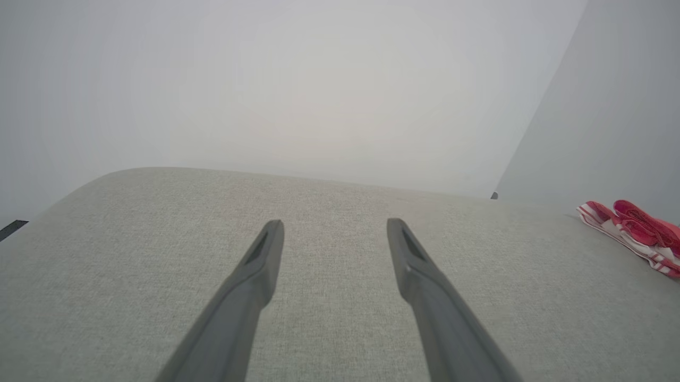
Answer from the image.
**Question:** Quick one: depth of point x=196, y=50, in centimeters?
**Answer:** 52.5

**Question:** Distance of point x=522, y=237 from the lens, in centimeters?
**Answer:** 35.5

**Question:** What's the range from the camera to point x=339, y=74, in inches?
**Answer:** 22.2

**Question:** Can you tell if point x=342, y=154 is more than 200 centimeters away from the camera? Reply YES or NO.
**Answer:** NO

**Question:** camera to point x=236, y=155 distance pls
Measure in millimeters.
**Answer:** 649

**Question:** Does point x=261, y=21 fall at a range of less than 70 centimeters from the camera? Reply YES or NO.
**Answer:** YES

